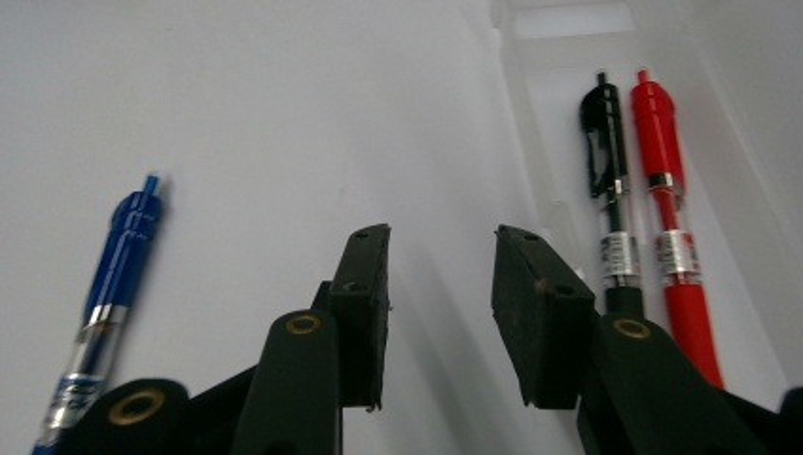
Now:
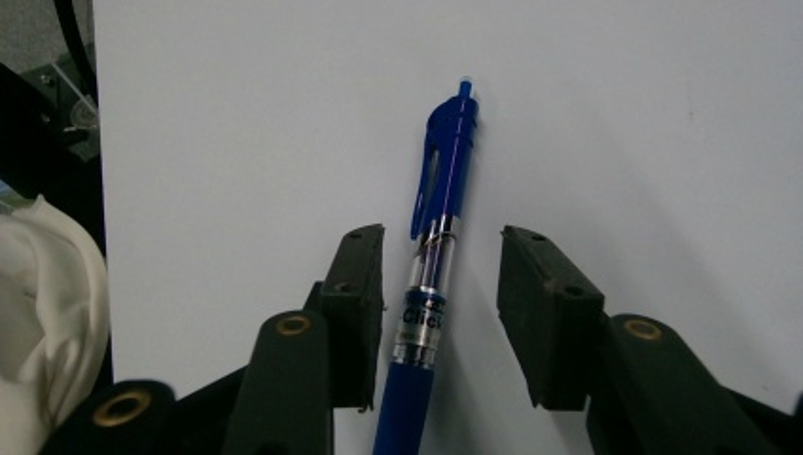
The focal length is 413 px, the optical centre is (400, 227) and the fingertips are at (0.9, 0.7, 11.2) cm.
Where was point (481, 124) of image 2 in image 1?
[170, 209]
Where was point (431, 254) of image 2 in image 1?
[89, 340]
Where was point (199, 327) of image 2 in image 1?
out of view
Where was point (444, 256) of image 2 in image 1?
[105, 342]
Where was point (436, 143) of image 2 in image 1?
[112, 236]
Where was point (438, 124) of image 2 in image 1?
[117, 217]
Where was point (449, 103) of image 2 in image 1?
[131, 197]
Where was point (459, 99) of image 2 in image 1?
[140, 194]
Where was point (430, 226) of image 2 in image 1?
[93, 313]
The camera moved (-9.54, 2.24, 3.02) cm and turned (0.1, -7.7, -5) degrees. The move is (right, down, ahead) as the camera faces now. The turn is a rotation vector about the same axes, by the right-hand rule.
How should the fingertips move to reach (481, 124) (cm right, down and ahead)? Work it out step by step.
In image 1: (170, 209)
Lens distortion: small
With the camera's turn undone = (170, 209) rotated by (-0.1, 7.7, 5) degrees = (240, 194)
Disparity in x = 240 - 481 = -241 px
Pixels from centre = 240 - 400 = -160 px
Depth = (focal length × move right - pixels from centre × move ahead) / disparity = (413 × (-9.54) - (-160) × 3.02) / (-241) = (-3940.02 - (-483.2)) / (-241) = -3456.82 / (-241) = 14.3 cm
Right of the camera = (x - centre x) × depth / focal length = (481 - 400) × 14.3 / 413 = 2.8 cm
Down from the camera = (y - centre y) × depth / focal length = (124 - 227) × 14.3 / 413 = -3.6 cm
Offset = (right, down, depth) - fingertips = (2.8, -3.6, 14.3) - (0.9, 0.7, 11.2) = (1.9, -4.3, 3.1) cm
Between the fingers? no
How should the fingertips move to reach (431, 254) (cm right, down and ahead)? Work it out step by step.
In image 1: (89, 340)
Lens distortion: small
With the camera's turn undone = (89, 340) rotated by (-0.1, 7.7, 5) degrees = (161, 308)
Disparity in x = 161 - 431 = -270 px
Pixels from centre = 161 - 400 = -239 px
Depth = (focal length × move right - pixels from centre × move ahead) / disparity = (413 × (-9.54) - (-239) × 3.02) / (-270) = (-3940.02 - (-721.78)) / (-270) = -3218.24 / (-270) = 11.9 cm
Right of the camera = (x - centre x) × depth / focal length = (431 - 400) × 11.9 / 413 = 0.9 cm
Down from the camera = (y - centre y) × depth / focal length = (254 - 227) × 11.9 / 413 = 0.8 cm
Offset = (right, down, depth) - fingertips = (0.9, 0.8, 11.9) - (0.9, 0.7, 11.2) = (0.0, 0.1, 0.7) cm
Between the fingers? maybe
